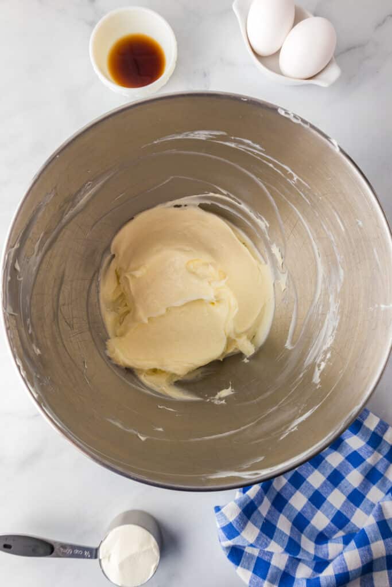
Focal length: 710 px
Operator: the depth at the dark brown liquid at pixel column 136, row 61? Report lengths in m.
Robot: 0.611 m
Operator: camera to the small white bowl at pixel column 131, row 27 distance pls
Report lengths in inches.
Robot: 23.7 in
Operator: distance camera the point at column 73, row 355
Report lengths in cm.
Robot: 54.8 cm
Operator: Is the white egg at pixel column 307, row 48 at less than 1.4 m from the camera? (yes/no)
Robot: yes
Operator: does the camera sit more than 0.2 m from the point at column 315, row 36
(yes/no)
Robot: yes
